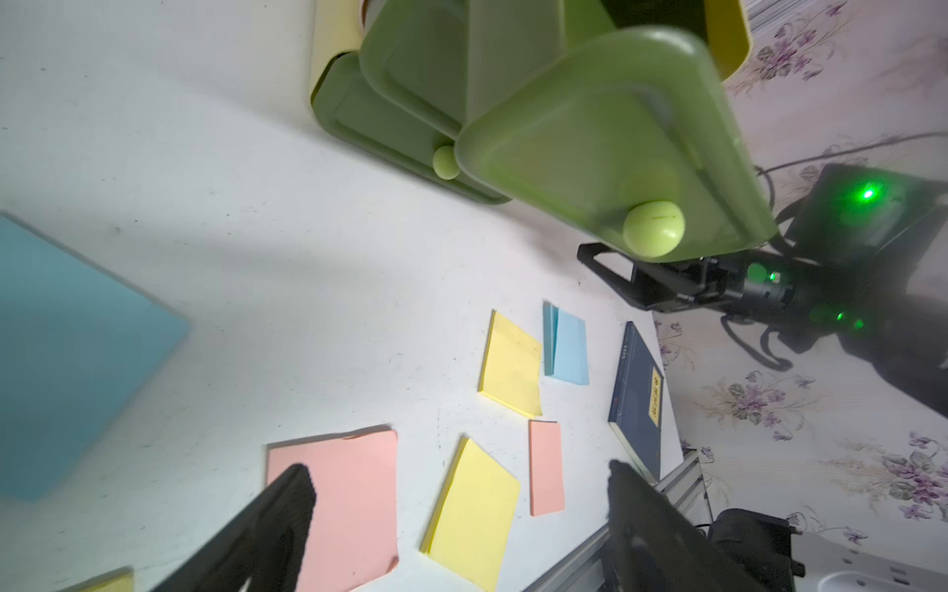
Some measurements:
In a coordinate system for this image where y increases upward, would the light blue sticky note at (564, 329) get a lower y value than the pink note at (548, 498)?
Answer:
No
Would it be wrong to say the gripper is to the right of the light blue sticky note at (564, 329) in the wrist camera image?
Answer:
Yes
